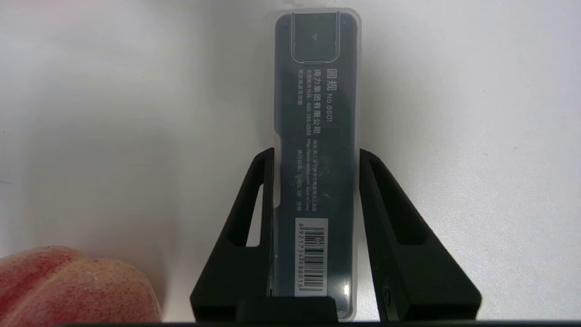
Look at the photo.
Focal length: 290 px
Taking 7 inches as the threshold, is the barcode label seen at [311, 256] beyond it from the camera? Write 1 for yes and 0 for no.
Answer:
0
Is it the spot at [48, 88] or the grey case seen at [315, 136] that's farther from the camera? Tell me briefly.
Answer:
the spot at [48, 88]
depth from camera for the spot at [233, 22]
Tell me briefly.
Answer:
Maybe 5.4 inches.
